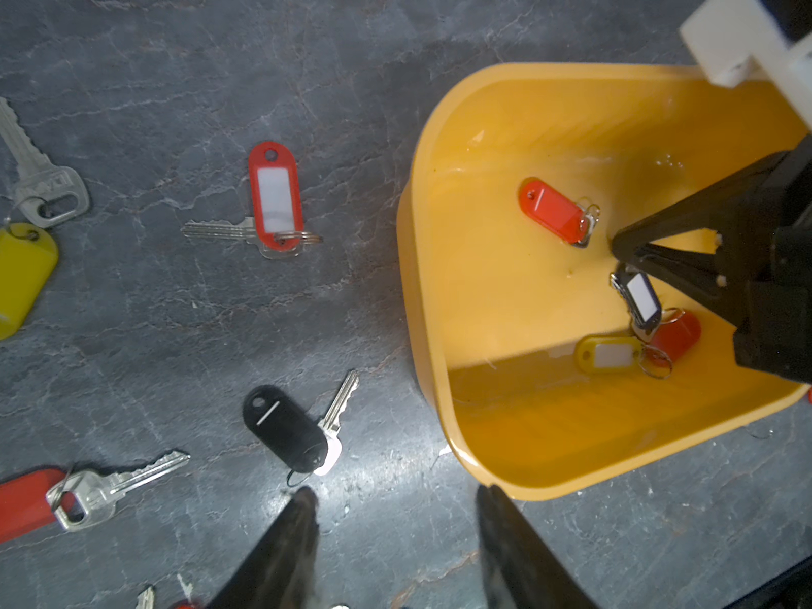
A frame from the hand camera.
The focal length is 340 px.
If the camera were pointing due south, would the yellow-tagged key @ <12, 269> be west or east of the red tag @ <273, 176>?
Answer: East
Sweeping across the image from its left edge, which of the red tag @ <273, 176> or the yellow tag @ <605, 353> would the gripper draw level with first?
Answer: The red tag
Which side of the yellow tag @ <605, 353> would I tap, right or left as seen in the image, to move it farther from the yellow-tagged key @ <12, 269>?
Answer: Left
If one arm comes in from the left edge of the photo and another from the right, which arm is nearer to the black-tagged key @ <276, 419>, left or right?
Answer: Left
